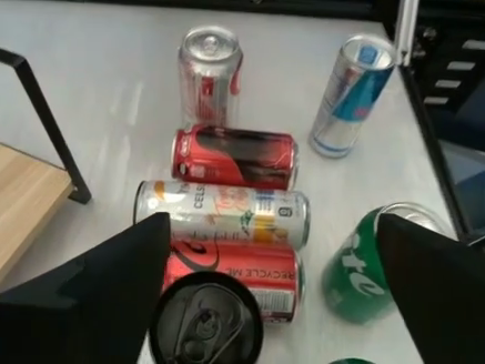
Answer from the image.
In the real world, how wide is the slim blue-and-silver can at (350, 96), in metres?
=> Around 0.049 m, I'd say.
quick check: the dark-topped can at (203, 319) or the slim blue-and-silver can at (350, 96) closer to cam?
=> The dark-topped can, I think.
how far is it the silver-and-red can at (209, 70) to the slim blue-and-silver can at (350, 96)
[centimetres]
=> Around 13.8 cm, point to point.
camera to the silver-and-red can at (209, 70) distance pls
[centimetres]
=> Its depth is about 34.6 cm.
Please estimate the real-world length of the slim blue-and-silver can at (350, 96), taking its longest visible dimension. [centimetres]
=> My estimate is 13.9 cm.
